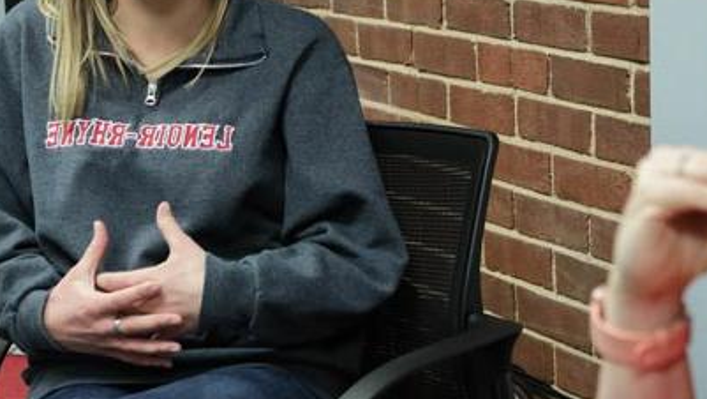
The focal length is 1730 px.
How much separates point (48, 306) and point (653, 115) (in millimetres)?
805

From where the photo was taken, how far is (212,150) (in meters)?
2.19

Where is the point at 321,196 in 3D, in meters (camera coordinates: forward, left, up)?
(2.19, 0.04, 0.00)

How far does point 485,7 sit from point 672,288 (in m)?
1.57

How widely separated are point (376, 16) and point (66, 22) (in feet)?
3.17

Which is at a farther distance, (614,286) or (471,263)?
(471,263)

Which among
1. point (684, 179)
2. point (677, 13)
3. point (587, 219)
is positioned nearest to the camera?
point (684, 179)

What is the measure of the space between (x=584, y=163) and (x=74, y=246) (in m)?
0.78

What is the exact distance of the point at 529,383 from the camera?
264 cm

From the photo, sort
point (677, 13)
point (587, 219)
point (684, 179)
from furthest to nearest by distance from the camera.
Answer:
point (587, 219) → point (677, 13) → point (684, 179)

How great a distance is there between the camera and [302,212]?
2196 millimetres

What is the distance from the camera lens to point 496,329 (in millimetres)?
2101

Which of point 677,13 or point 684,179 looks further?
point 677,13

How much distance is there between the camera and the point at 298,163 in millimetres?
2203

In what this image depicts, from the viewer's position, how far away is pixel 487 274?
290 centimetres

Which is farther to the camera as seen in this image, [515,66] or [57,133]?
[515,66]

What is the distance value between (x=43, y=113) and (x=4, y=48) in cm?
14

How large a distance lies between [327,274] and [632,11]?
0.61m

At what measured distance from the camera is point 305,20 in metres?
2.29

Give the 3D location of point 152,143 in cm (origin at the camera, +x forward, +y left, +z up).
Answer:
(222, 26, 7)

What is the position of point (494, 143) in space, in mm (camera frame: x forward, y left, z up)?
(2172, -178, 70)

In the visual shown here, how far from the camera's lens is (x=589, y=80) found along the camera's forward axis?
8.26 ft

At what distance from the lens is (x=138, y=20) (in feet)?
7.55
